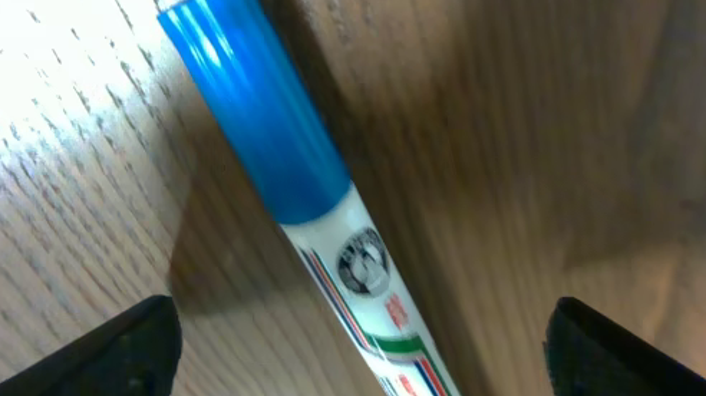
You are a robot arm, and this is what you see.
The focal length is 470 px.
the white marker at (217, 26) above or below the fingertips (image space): above
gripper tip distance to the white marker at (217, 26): 6.3 cm
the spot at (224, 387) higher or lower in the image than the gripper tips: lower
